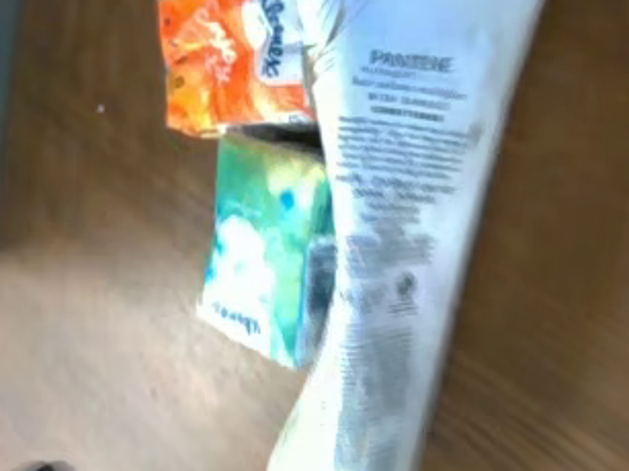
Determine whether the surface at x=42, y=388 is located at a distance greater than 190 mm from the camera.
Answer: Yes.
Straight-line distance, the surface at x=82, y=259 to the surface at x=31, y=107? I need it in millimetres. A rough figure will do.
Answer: Close to 93 mm.
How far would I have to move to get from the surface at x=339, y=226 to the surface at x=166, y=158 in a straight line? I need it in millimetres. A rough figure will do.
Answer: That's roughly 153 mm.
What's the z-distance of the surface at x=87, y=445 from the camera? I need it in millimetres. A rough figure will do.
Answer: The depth is 388 mm.
